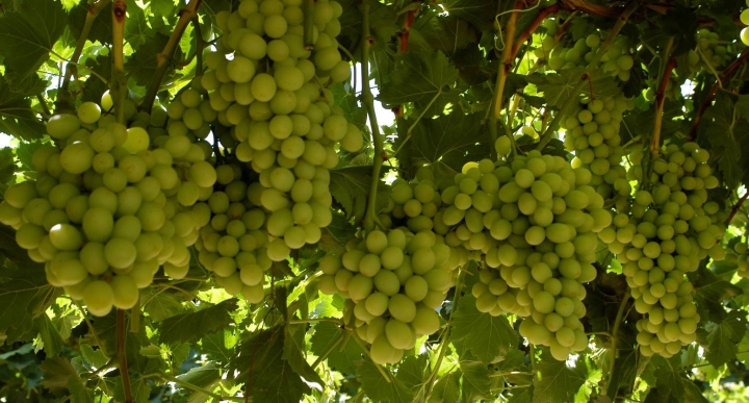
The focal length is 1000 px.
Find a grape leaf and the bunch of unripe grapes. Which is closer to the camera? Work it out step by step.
Grape leaf: pixel (568, 83), depth ~ 119.9 cm
Bunch of unripe grapes: pixel (530, 242), depth ~ 93.6 cm
Depths: 93.6 < 119.9
Closer to the camera: bunch of unripe grapes
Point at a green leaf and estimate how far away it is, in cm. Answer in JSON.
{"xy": [446, 142], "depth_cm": 109.5}
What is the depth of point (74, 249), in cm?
75.7
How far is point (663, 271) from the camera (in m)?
1.187
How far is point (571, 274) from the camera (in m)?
0.932
